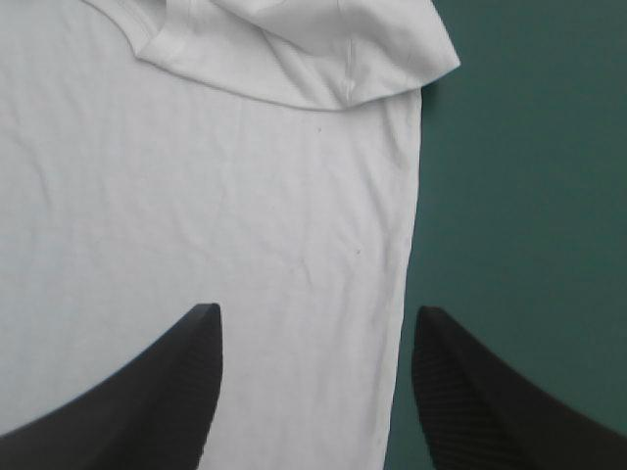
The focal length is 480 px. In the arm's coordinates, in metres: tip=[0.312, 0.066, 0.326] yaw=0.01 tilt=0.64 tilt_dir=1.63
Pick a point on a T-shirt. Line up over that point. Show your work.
T-shirt: at (238, 175)
Going straight down, the gripper lands at: (322, 347)
Error right in the picture ≈ -0.070 m
Error up in the picture ≈ 0.131 m
Picture right, in the arm's axes = (cos(yaw), sin(yaw)) = (cos(0.01), sin(0.01)) = (1.000, 0.010)
Picture up, in the arm's axes = (-sin(yaw), cos(yaw)) = (-0.010, 1.000)
Move = error right * picture right + error up * picture up = -0.070 * (1.000, 0.010) + 0.131 * (-0.010, 1.000) = (-0.071, 0.130) m
Target = tip + move = (0.312, 0.066) + (-0.071, 0.130) = (0.241, 0.196) m
Distance to move = sqrt((-0.071)^2 + 0.130^2) = 0.148 m
Lined up to begin with (within 0.02 m)? 0.148 >= 0.02, so no
